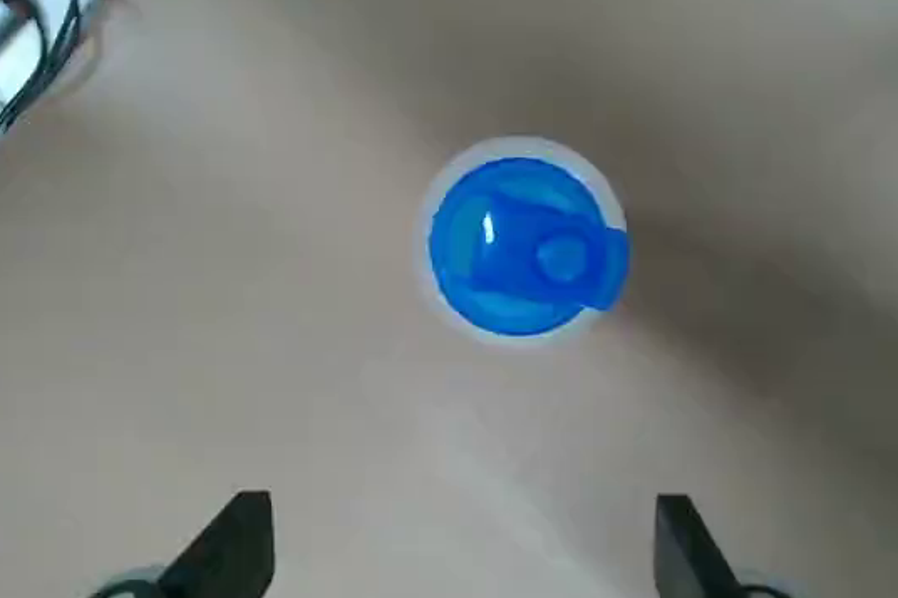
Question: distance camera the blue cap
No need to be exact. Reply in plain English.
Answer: It's about 0.21 m away.

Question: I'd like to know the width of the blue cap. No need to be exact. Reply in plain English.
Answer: It's about 0.06 m across.

